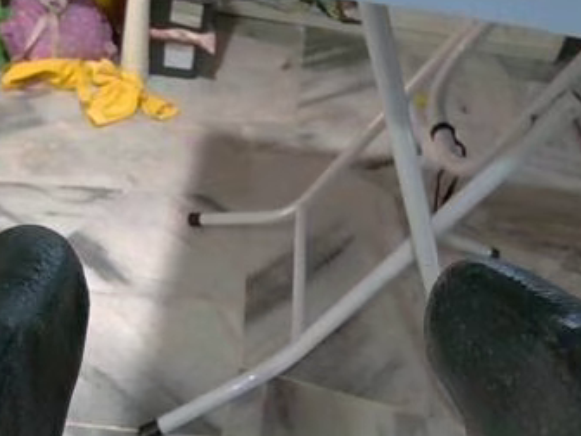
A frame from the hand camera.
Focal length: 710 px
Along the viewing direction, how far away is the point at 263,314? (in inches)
45.3 inches
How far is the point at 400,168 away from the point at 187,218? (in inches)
25.9 inches
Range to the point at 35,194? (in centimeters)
129.1 centimeters
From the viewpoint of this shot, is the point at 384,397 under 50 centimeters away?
no
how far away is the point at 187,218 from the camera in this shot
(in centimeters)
131.1 centimeters
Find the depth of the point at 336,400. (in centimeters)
104.2 centimeters
